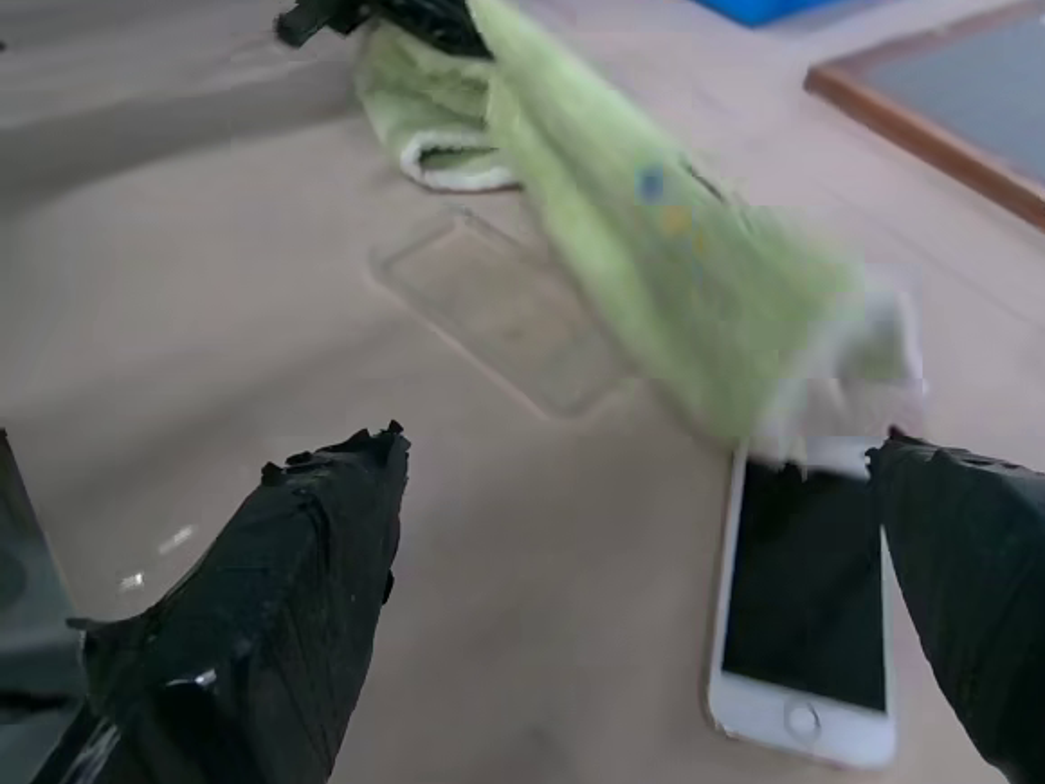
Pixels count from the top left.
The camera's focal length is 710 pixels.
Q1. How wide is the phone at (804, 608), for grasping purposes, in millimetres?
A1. About 56 millimetres.

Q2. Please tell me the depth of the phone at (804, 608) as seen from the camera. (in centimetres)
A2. I'd say 22.1 centimetres.

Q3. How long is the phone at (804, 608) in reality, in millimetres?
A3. I make the phone at (804, 608) about 94 millimetres.

